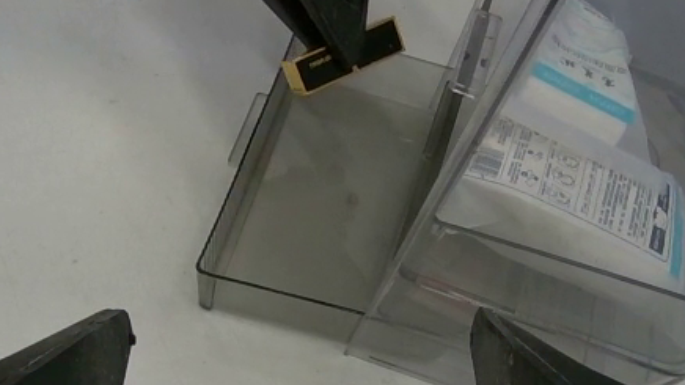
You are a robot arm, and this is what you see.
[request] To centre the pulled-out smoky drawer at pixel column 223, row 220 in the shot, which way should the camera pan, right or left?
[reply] left
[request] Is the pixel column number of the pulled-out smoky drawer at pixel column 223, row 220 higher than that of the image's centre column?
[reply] no
